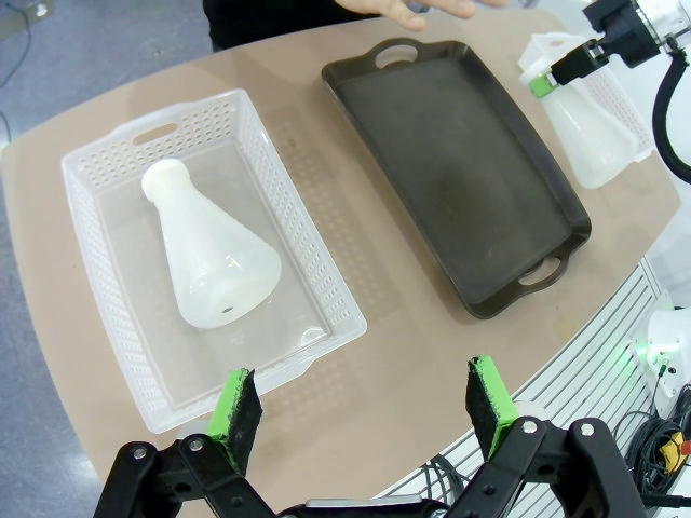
Please tell me whether the point at (613, 157) or the point at (518, 89) is farther from the camera.
=> The point at (518, 89), I'd say.
For the log: distance between the basket near (204, 107) and the point at (510, 200)? Report lengths in mm. No need to be exact.
=> 416 millimetres
Judging from the image, how far is the point at (116, 285) from the point at (518, 89)? Report lengths in mm. No need to be exact.
=> 688 millimetres
closer to camera: the basket near (204, 107) or the point at (180, 479)?
=> The point at (180, 479) is in front.
